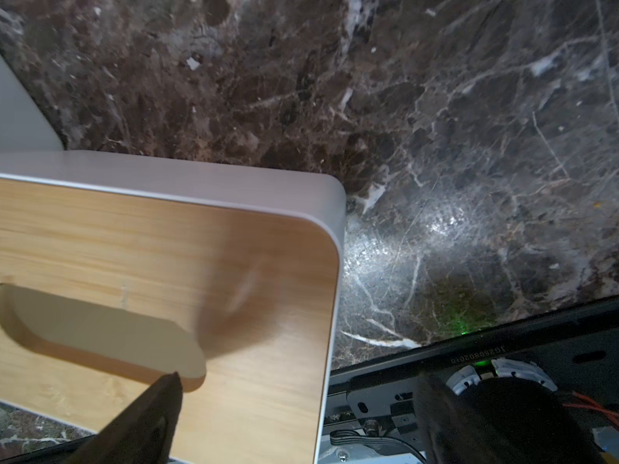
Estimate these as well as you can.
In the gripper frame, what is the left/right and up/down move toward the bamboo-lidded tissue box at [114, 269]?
left: 7.6 cm and up: 2.9 cm
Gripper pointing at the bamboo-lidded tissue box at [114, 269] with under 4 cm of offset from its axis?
no
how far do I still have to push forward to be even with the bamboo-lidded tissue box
roughly 2.8 cm
